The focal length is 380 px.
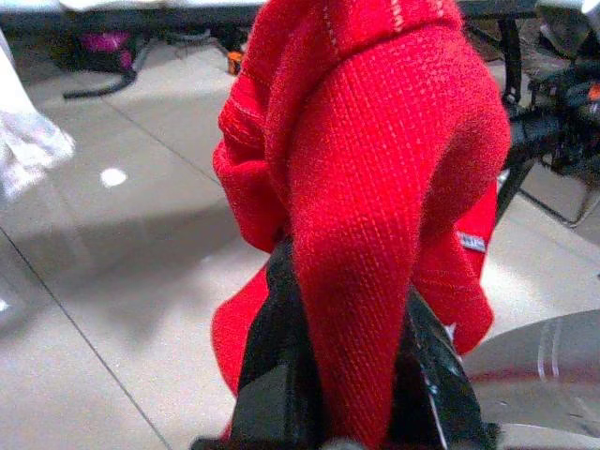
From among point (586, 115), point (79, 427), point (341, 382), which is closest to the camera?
point (341, 382)

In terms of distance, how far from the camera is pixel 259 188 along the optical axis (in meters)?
0.103

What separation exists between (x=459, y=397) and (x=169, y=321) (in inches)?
35.46

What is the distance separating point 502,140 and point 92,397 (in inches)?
35.30

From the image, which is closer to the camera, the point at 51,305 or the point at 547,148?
the point at 547,148

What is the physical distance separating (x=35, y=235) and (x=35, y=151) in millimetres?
809

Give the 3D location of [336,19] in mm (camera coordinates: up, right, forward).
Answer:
(30, 5, 54)

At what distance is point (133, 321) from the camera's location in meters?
0.864

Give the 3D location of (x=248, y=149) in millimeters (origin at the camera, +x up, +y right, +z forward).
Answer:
(20, -15, 100)

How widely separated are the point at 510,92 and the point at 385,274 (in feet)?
2.745

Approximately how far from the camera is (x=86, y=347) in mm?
814

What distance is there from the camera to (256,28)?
7.5 cm

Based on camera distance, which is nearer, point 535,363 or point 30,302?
point 535,363

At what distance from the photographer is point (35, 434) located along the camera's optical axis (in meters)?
0.700

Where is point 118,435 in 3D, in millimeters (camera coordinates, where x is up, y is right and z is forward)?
(-395, -352, 716)

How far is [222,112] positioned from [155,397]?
81.5 cm

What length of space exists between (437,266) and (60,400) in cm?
88.3

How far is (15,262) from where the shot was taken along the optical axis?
3.011ft

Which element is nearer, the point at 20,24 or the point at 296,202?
the point at 296,202

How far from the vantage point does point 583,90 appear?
0.218 metres

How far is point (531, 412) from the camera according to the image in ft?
1.204

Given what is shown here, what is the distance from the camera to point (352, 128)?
0.054 meters

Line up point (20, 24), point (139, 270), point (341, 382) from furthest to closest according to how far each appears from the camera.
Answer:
point (139, 270) > point (20, 24) > point (341, 382)
